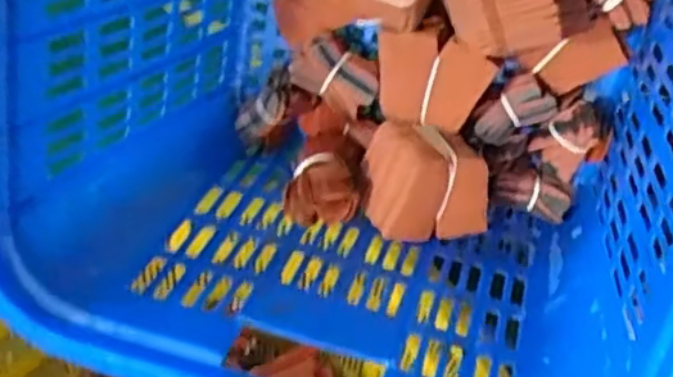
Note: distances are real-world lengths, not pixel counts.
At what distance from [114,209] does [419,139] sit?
24.6 centimetres

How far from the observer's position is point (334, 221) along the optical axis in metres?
0.665

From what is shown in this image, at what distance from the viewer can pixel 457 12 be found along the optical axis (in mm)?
629

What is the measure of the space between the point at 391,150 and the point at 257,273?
150 millimetres

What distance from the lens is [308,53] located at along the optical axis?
2.270 feet

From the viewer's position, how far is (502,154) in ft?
2.265

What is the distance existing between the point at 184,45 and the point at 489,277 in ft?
1.047

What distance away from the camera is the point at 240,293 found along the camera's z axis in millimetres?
588

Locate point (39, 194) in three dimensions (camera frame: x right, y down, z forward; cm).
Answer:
(-19.5, 0.4, 54.7)

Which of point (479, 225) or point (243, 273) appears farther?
point (479, 225)

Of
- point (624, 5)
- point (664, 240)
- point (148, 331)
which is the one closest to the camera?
point (664, 240)

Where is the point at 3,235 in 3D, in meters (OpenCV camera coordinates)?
(-0.209, 0.030, 0.526)

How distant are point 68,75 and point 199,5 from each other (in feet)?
0.544

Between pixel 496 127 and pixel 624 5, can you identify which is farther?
pixel 496 127

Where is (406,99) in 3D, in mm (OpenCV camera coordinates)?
(61, -77, 680)

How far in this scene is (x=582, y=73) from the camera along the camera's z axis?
0.672 metres

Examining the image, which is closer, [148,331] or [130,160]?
[148,331]

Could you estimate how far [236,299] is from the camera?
0.583 m

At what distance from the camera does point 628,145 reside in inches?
24.06

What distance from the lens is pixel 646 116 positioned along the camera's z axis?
57.5 cm

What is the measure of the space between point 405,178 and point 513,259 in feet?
0.381

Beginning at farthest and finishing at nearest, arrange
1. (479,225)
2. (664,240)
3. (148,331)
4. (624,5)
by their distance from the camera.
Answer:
(479,225)
(624,5)
(148,331)
(664,240)

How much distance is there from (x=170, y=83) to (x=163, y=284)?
0.581 feet
